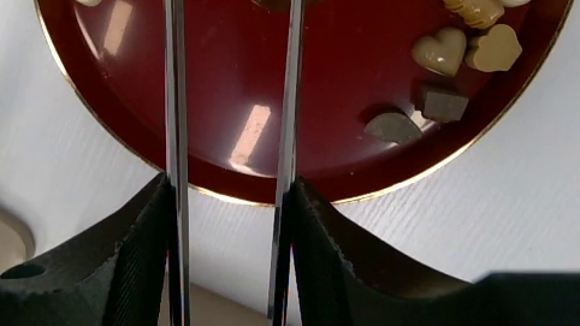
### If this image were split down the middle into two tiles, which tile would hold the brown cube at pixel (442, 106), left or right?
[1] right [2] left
[1] right

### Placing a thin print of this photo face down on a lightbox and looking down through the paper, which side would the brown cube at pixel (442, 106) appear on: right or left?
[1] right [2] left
[2] left

